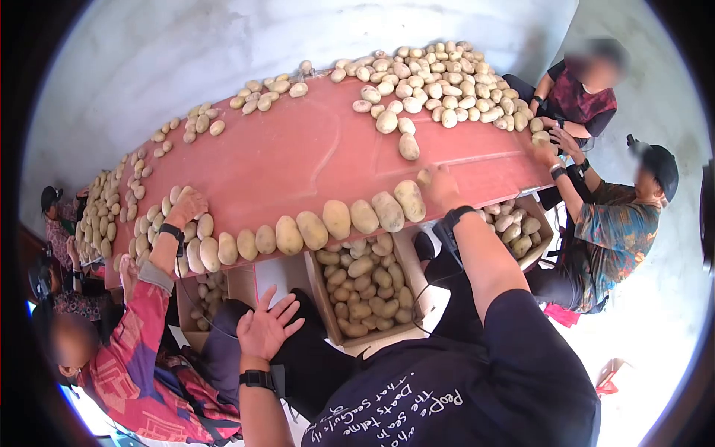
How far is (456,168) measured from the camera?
65.4cm

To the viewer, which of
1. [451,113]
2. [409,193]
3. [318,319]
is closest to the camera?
[409,193]

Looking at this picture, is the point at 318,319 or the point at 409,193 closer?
the point at 409,193

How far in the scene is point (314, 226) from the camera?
520 millimetres

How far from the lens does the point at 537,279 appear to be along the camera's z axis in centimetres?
49.4

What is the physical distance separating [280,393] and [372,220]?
42.0 cm

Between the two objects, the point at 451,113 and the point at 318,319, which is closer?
the point at 451,113

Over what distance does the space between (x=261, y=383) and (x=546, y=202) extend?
4.102ft

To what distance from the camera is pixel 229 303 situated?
49.7 centimetres

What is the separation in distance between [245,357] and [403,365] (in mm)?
291

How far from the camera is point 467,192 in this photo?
0.614 meters

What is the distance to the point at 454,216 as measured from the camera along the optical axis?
1.435ft

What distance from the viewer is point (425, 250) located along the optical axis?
874mm

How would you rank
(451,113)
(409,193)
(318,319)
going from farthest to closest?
1. (318,319)
2. (451,113)
3. (409,193)

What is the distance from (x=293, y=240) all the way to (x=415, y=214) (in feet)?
0.957

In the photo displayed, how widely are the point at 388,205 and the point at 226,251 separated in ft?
1.367

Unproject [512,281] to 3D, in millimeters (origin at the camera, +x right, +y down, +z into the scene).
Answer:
(218, 97, 292)

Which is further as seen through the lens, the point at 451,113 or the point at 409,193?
the point at 451,113

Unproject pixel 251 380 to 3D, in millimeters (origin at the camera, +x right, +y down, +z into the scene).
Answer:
(-214, 293, 296)

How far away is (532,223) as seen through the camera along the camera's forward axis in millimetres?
753

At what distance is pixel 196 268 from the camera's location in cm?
47.7

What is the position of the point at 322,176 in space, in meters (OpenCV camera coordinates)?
(-0.132, -0.115, 0.621)

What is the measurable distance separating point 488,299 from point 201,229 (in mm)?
692
